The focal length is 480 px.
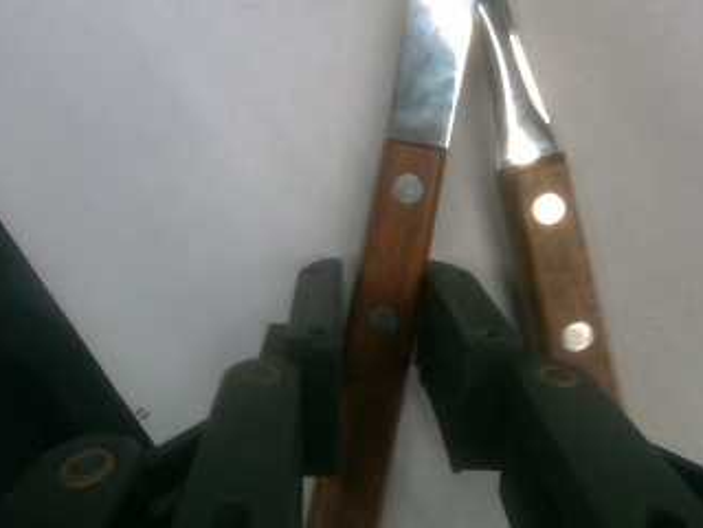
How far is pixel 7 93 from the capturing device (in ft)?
0.360

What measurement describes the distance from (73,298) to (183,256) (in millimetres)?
29

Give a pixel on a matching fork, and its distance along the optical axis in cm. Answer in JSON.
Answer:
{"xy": [548, 232], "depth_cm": 9.8}

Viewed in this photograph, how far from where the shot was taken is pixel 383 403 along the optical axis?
0.279 feet

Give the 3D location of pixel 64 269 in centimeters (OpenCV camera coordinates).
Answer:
(-6.8, 0.1, 11.1)

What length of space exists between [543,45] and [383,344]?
7.8 centimetres

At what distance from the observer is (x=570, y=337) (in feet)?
0.298

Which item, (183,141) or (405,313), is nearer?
(405,313)

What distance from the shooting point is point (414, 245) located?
0.086 m

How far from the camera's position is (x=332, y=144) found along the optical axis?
0.360 feet

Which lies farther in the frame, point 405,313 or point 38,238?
point 38,238

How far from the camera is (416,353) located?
9.1 centimetres

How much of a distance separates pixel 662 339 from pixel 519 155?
0.058 meters

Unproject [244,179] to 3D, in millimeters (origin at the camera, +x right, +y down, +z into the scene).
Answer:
(-25, -20, 110)

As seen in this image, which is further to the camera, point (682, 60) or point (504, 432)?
point (682, 60)

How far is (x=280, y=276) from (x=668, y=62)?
0.329ft

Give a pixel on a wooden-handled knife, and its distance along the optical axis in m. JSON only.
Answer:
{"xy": [416, 199], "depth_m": 0.086}

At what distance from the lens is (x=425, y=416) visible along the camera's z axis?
0.112m

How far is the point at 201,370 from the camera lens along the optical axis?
111 mm
